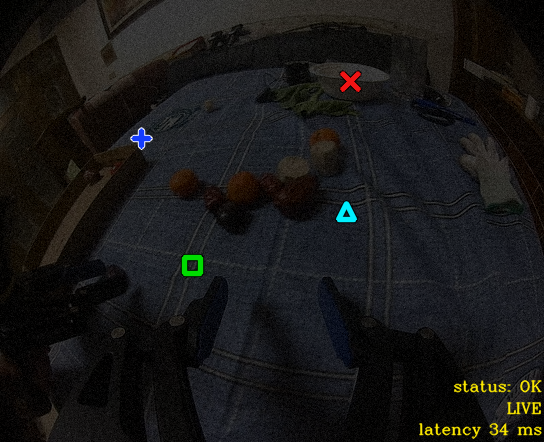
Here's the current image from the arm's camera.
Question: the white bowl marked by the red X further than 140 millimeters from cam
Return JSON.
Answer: {"answer": true}

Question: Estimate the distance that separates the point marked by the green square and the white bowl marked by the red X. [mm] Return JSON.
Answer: {"answer_mm": 331}

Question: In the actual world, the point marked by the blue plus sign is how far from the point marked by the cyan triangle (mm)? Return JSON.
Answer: {"answer_mm": 442}

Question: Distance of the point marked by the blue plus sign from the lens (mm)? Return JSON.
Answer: {"answer_mm": 370}

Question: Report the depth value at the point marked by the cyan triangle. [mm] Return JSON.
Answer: {"answer_mm": 170}

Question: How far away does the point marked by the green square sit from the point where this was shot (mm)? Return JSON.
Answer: {"answer_mm": 166}

